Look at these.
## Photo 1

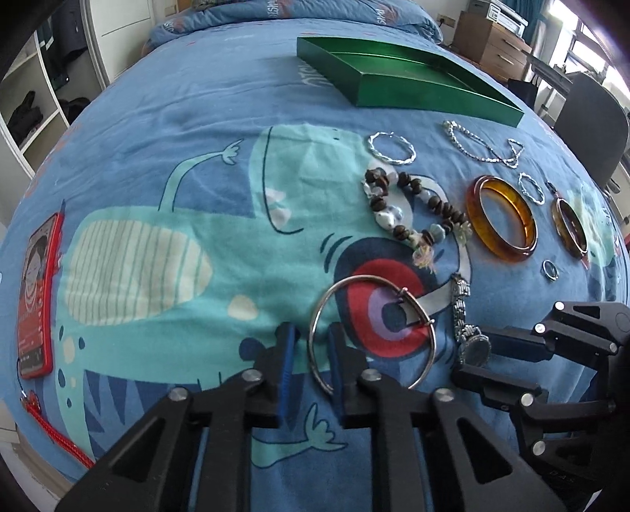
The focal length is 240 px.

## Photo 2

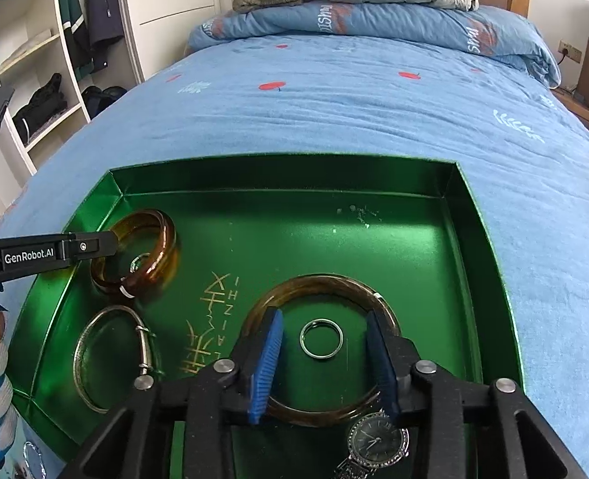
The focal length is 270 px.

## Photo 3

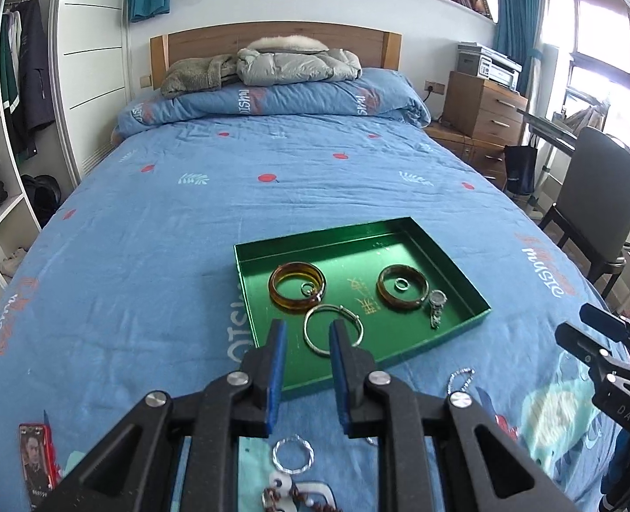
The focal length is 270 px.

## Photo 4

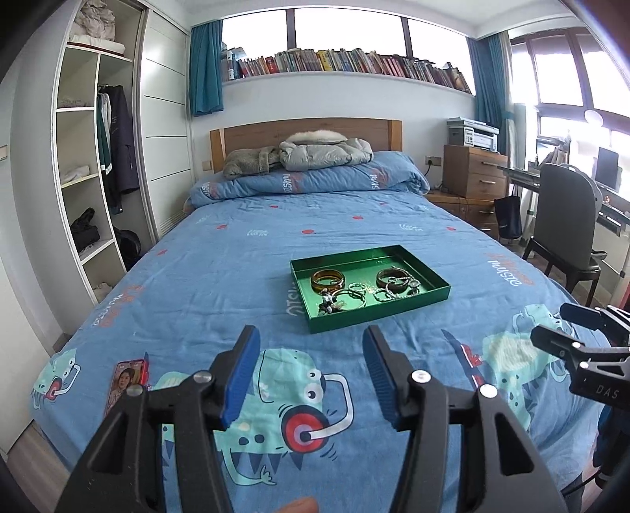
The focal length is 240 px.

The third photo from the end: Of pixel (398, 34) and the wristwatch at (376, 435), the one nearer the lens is the wristwatch at (376, 435).
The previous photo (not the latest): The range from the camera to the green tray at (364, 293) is 358 mm.
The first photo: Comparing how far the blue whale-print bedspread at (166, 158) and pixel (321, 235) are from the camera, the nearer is pixel (321, 235).
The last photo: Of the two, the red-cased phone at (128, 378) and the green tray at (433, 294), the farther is the green tray.
